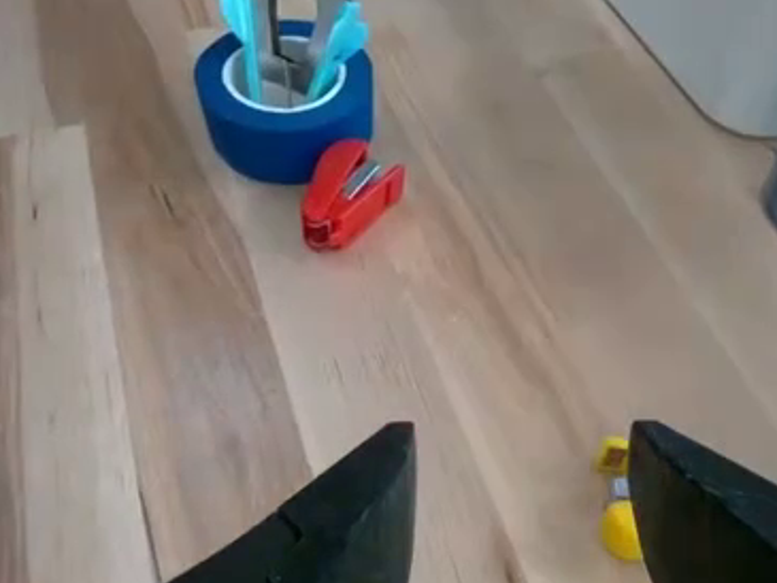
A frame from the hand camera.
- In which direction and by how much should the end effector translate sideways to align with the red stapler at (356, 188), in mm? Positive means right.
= -48
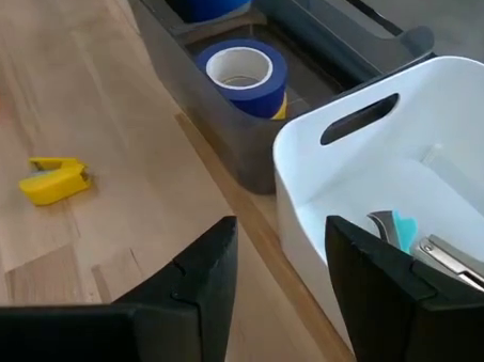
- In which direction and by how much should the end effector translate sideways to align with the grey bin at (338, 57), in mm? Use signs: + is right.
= 58
